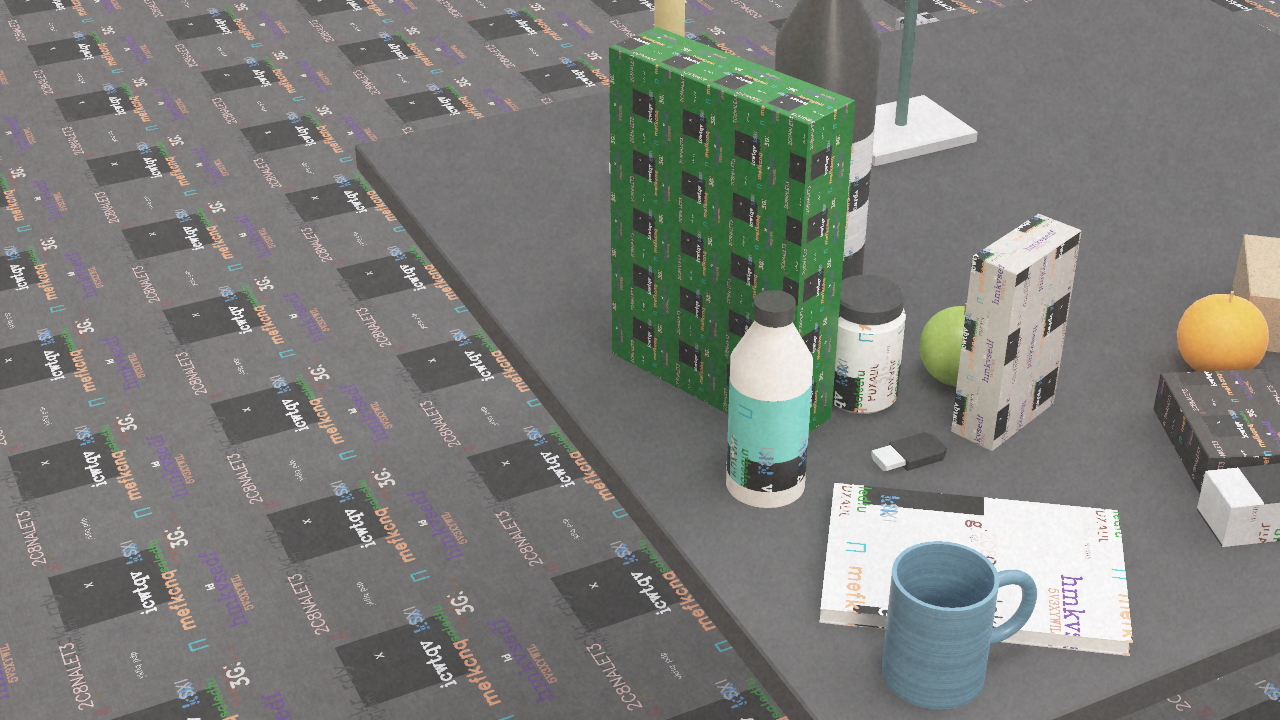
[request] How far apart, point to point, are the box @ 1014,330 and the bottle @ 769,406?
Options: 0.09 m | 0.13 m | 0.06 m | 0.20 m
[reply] 0.20 m
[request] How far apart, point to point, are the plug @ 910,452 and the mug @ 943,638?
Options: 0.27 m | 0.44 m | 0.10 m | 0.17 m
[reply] 0.27 m
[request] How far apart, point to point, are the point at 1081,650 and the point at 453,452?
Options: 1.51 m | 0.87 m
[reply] 1.51 m
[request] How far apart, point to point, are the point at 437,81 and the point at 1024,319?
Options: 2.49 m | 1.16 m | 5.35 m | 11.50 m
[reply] 2.49 m
